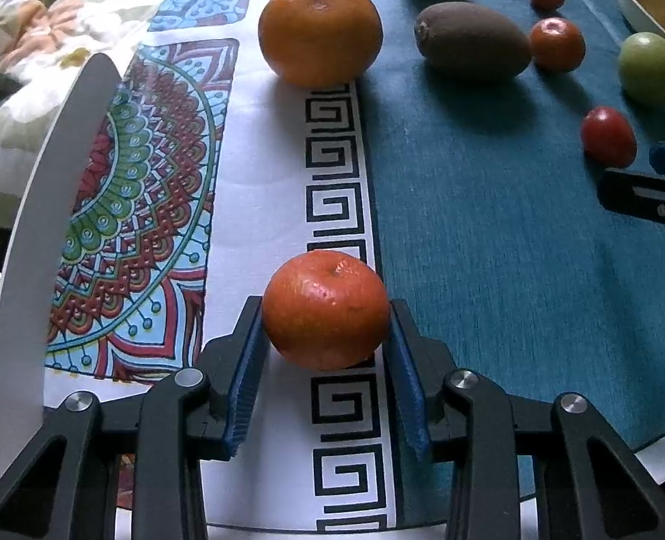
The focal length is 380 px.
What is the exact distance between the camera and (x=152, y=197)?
14.5 cm

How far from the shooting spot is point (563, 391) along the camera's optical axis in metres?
0.120

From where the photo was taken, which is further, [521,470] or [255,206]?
[255,206]

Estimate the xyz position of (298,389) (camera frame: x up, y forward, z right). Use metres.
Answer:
(-0.040, 0.121, -0.011)

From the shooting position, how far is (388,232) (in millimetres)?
143

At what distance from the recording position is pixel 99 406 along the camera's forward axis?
0.068 meters

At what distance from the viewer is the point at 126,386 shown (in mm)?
117

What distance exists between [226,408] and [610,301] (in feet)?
0.508

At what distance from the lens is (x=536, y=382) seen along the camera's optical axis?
122mm

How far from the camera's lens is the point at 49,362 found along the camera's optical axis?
11.1 centimetres

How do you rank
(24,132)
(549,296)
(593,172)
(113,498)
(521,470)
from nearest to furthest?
(113,498) < (521,470) < (549,296) < (593,172) < (24,132)

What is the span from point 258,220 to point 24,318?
100mm

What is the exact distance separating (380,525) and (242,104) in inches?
7.23

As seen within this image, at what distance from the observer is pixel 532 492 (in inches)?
4.14

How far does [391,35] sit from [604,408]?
21.9 cm

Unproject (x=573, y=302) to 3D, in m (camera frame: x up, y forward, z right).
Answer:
(-0.017, 0.133, 0.099)

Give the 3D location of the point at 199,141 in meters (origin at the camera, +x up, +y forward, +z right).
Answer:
(0.057, 0.155, -0.061)

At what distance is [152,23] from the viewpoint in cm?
18.4

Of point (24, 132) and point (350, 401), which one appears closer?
point (350, 401)

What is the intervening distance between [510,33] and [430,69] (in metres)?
0.049

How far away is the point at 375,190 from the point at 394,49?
0.095 metres

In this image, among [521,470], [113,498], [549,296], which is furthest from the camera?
[549,296]

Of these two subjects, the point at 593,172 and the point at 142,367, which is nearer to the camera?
the point at 142,367
